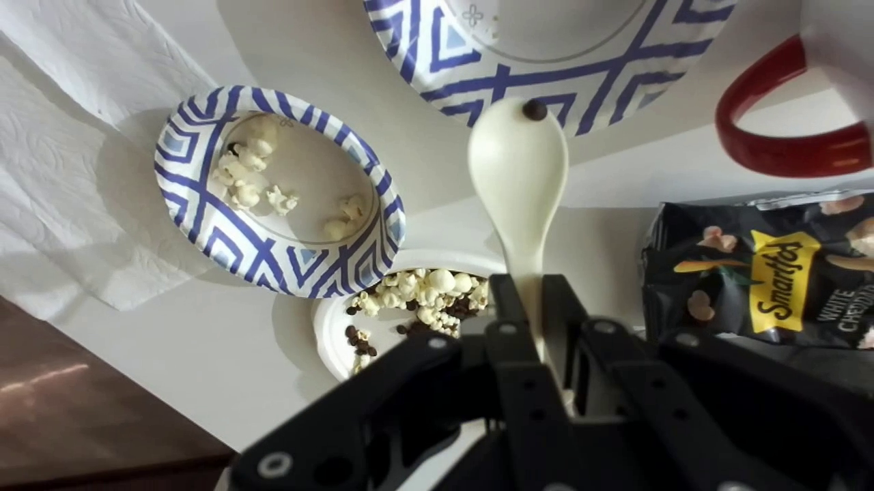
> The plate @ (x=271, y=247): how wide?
146 mm
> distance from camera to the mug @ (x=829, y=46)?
191 mm
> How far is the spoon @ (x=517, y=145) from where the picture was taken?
173 mm
